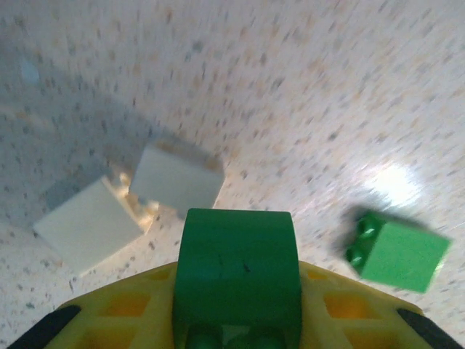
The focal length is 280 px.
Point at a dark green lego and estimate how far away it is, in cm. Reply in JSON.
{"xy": [236, 254], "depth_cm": 7.7}
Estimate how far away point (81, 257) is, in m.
0.125
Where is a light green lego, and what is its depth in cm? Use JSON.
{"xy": [399, 251], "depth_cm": 13.6}
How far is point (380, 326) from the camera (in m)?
0.056
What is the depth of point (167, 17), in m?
0.118
